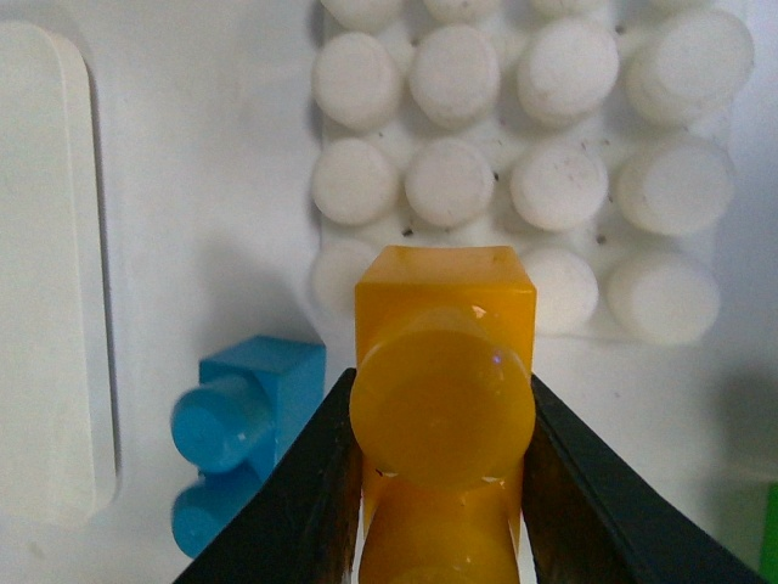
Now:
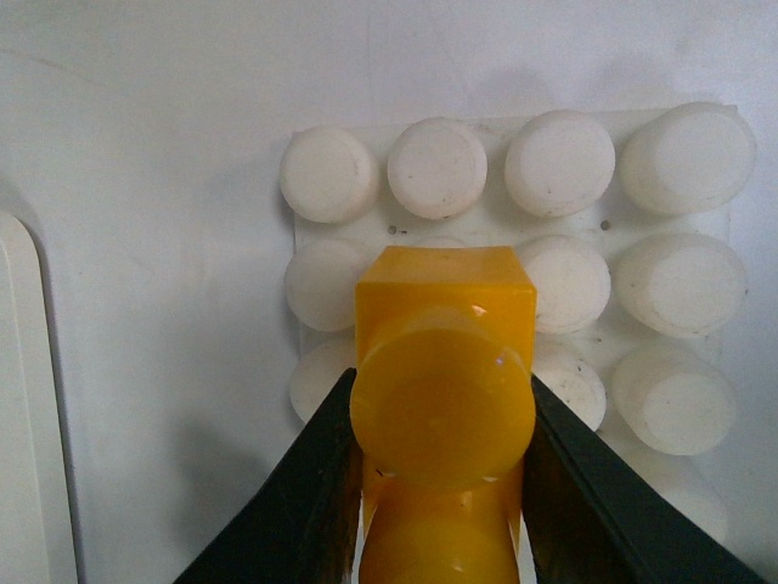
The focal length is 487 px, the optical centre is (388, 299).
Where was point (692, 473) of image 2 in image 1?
[688, 260]
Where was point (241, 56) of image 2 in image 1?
out of view
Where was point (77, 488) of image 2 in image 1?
[116, 312]
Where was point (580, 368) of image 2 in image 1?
[584, 147]
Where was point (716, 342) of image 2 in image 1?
[722, 143]
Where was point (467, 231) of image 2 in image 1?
[486, 33]
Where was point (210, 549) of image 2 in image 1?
on the gripper
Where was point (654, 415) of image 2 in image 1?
[653, 191]
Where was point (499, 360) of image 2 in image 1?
moved
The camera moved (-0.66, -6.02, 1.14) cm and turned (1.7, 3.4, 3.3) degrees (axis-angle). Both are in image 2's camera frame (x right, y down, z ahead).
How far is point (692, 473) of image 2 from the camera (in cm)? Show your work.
Same point in image 1: (688, 260)
Lens distortion: small
Without the rotation = (688, 260) rotated by (-1.7, -3.4, -3.3) degrees = (647, 260)
Parallax in y = 260 - 473 = -213 px
Pixels from centre = 260 - 299 = -39 px
Depth = (focal length * move down - pixels from centre * move ahead) / parallax = (487 * (-6.02) - (-39) * 1.14) / (-213) = (-2931.74 - (-44.46)) / (-213) = -2887.28 / (-213) = 13.6 cm
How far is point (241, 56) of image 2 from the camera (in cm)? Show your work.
Same point in image 1: out of view, so can't triangulate
Estimated depth ≈ 15.8 cm
